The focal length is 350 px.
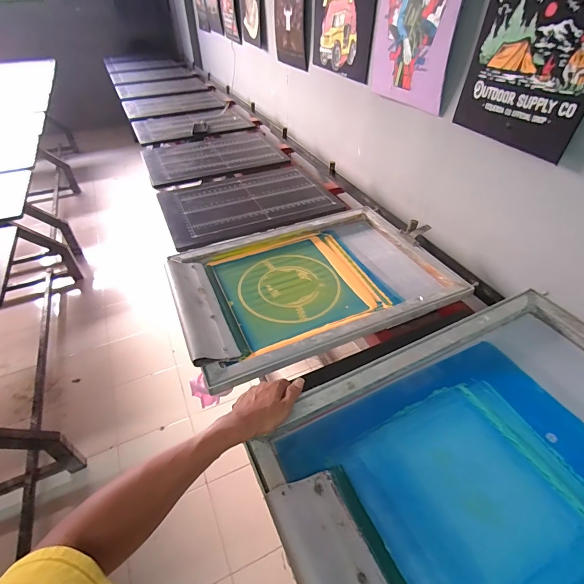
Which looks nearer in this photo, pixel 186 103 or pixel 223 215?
pixel 223 215

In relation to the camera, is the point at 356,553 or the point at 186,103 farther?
the point at 186,103

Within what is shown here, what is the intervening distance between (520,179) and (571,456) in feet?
2.136

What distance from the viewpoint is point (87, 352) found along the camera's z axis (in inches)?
66.90

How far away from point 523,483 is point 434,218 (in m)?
0.781

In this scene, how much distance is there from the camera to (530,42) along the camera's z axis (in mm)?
682

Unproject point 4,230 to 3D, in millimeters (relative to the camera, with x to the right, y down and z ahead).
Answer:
(-878, -187, 1053)

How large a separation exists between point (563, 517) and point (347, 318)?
473mm

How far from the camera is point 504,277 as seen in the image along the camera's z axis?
0.927 metres

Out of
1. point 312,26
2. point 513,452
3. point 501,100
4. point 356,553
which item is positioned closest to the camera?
point 356,553

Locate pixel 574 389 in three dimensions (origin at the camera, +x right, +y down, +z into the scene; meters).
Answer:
(0.507, 0.174, 0.619)

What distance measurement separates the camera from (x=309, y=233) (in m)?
1.058

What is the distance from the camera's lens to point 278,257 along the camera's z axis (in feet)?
3.234

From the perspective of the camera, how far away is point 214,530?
115.3cm

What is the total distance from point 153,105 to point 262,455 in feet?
6.766

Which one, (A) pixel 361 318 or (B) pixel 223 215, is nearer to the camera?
(A) pixel 361 318

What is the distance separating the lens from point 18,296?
1.972 meters

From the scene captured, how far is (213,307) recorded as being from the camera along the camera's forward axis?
810 millimetres

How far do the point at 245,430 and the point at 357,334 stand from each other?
34.5cm

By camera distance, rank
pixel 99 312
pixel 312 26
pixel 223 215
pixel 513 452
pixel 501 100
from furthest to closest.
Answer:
pixel 99 312
pixel 312 26
pixel 223 215
pixel 501 100
pixel 513 452

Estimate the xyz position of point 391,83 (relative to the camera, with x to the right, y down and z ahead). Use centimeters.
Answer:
(29.5, -62.0, 102.7)

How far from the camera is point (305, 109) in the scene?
5.232ft

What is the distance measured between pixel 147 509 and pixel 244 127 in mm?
1765
